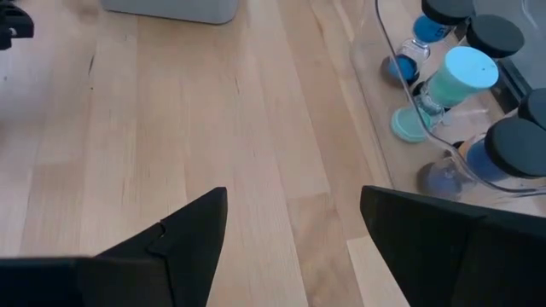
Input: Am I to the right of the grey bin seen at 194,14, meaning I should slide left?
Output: Yes
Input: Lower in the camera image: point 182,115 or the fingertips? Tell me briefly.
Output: In the camera image, the fingertips appear lower than point 182,115.
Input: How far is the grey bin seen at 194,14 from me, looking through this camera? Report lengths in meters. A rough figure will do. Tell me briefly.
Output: It's about 0.35 metres away.
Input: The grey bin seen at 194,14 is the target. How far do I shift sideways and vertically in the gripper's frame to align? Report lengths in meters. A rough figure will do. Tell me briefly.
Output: You'd move 0.11 metres to the left and 0.10 metres up.
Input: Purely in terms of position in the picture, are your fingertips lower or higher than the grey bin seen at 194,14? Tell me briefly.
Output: The fingertips are lower in the picture.
